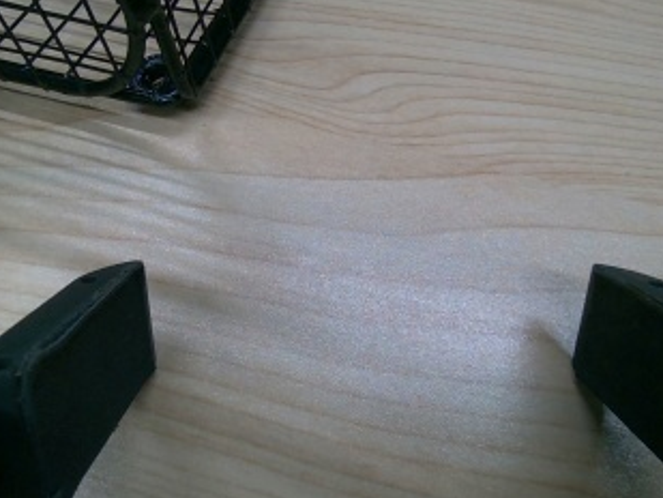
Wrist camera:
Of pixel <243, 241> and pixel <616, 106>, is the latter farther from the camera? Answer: Yes.
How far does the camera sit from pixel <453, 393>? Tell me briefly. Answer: Pixel <453, 393> appears at a camera distance of 3.8 inches.
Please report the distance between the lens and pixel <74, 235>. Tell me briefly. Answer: The estimated depth of pixel <74, 235> from the camera is 4.4 inches.
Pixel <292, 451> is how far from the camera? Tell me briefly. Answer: From the viewpoint of this photo, pixel <292, 451> is 3.5 inches away.
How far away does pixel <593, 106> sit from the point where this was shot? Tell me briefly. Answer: From where the picture was taken, pixel <593, 106> is about 5.2 inches away.
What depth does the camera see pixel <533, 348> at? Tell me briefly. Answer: Pixel <533, 348> lies at roughly 4.0 inches from the camera.
